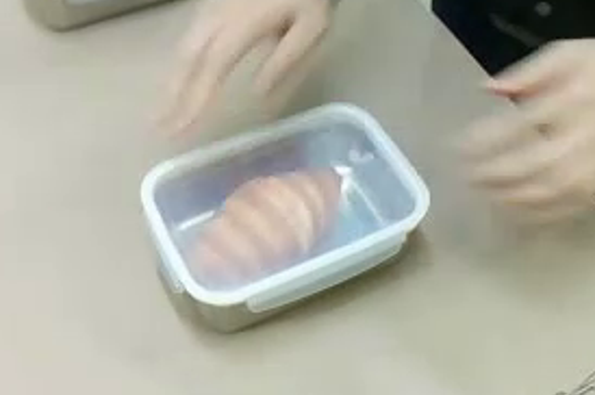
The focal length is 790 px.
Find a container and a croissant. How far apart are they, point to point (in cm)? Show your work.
Container: pixel (328, 202), depth ≈ 59.7 cm
Croissant: pixel (274, 218), depth ≈ 56.2 cm
Difference in the image plane ≈ 3.9 cm
Depth difference = 59.7 − 56.2 = 3.5 cm
Distance = √(difference in the image plane² + depth difference²) = √(3.9² + 3.5²) = 5.2 cm
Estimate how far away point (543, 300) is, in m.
0.588
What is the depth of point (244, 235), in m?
0.556
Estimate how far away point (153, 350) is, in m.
0.536
